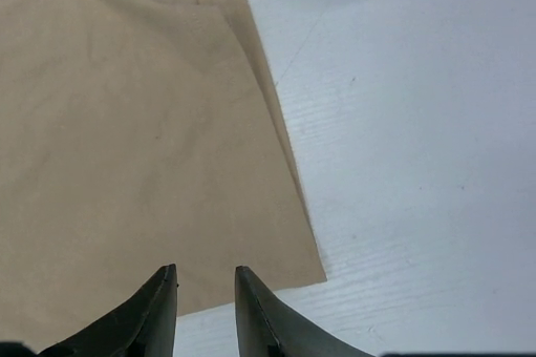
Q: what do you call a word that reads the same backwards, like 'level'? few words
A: a palindrome
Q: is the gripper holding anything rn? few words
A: nothing between the fingers
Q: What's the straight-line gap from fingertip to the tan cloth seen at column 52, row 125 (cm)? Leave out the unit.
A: 19.2
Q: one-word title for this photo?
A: Sheet
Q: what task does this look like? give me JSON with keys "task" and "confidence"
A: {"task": "reaching to grasp or fold a flat tan piece of material", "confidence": "low"}
